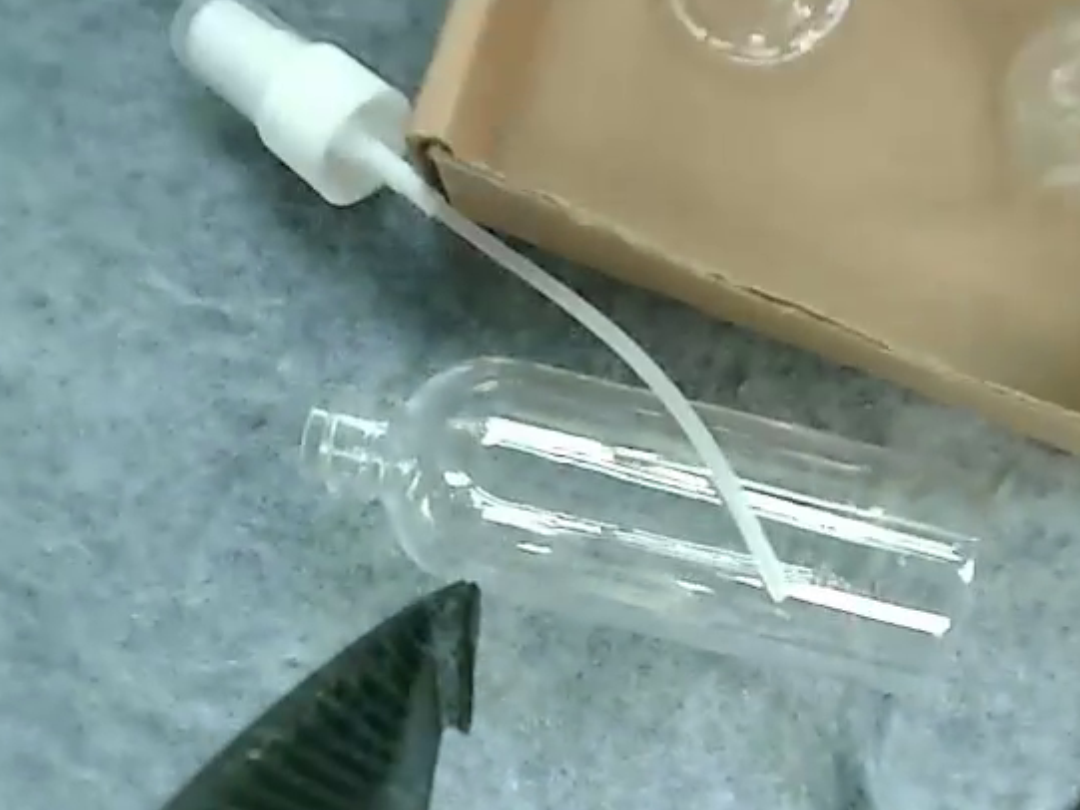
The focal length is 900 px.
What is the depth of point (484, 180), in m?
0.137
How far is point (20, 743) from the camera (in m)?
0.177
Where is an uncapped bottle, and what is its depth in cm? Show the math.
Pixel: (657, 515)
Opposite edges: (305, 429), (968, 589)
Span in pixels = √((968 − 305)² + (589 − 429)²) = 682 px
Physical span ≈ 13.5 cm
Distance = focal length × physical span / span in pixels = 900 × 13.5 / 682 = 17.8 cm
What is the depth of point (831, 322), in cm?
13.9
